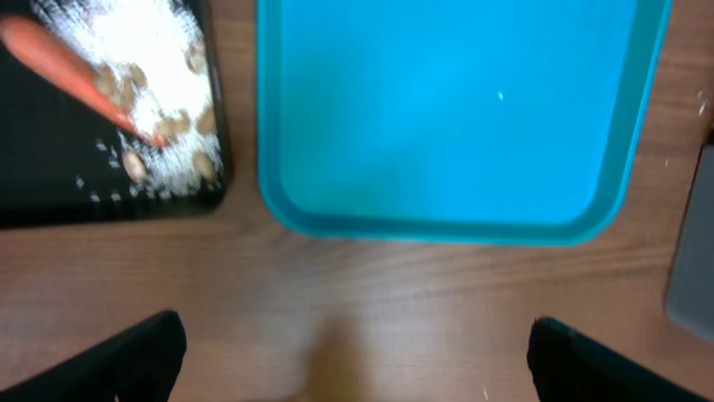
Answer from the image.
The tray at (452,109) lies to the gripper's right.
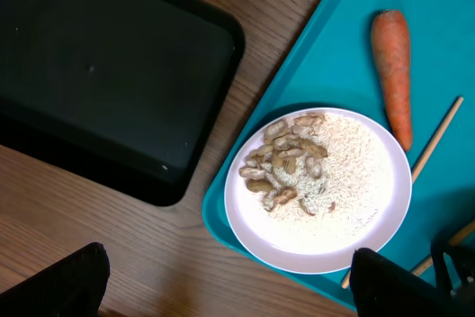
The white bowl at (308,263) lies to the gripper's right.
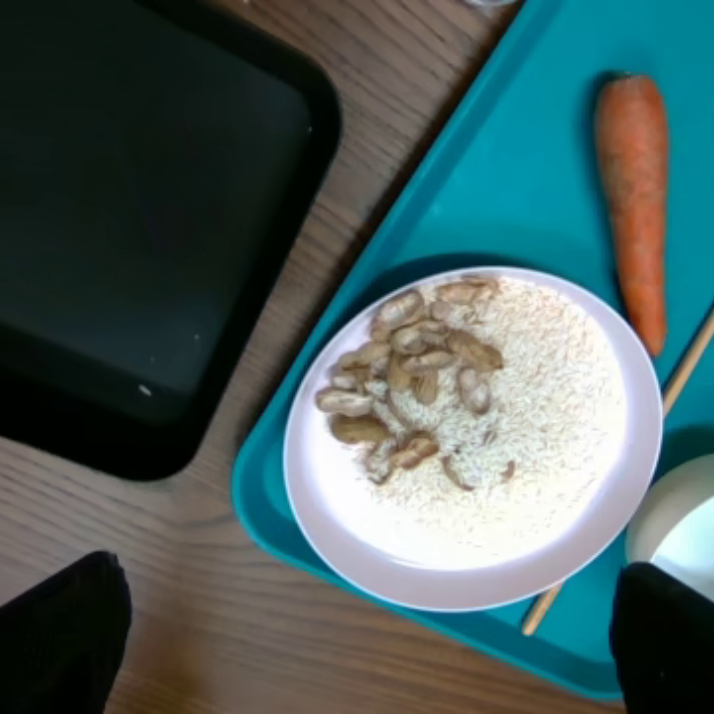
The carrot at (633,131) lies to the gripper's right.
